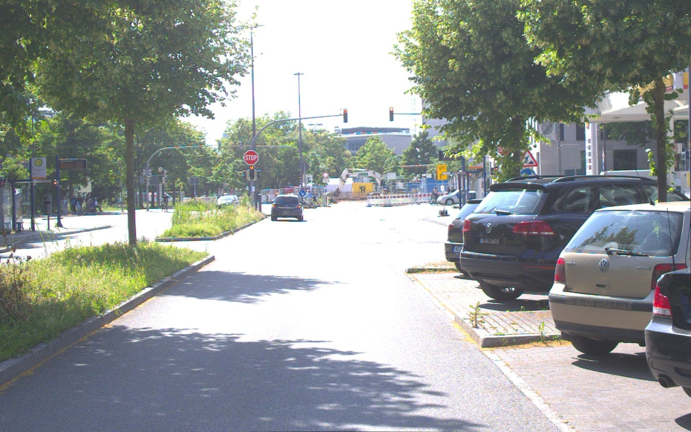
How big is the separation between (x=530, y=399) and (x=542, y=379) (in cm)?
88

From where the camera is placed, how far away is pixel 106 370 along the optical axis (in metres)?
10.7

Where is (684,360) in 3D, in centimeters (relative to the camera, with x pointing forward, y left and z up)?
(768, -213, -92)

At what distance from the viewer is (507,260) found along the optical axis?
15.8 m

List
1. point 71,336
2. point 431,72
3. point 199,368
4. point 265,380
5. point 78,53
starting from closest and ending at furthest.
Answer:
1. point 265,380
2. point 199,368
3. point 71,336
4. point 78,53
5. point 431,72

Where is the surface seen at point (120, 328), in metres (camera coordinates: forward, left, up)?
(13.86, 2.50, -1.31)

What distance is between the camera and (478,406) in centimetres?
898

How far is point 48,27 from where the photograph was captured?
565 inches

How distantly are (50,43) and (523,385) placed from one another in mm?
6506

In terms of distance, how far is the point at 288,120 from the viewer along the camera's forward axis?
77021mm

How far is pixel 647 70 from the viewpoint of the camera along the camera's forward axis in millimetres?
13071

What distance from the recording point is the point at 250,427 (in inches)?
322

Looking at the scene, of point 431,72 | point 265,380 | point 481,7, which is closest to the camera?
point 265,380

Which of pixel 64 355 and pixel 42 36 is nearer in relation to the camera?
pixel 64 355

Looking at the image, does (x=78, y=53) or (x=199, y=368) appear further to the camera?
(x=78, y=53)

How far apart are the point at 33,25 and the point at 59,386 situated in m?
4.87

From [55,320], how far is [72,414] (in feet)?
13.2

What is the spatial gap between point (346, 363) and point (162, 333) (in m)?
3.12

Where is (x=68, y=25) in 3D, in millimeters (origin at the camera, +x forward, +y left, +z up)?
(15021, 3349, 2251)

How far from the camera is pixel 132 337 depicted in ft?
42.9

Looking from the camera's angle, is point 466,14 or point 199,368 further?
point 466,14

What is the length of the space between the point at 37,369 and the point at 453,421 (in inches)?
152

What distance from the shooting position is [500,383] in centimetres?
995
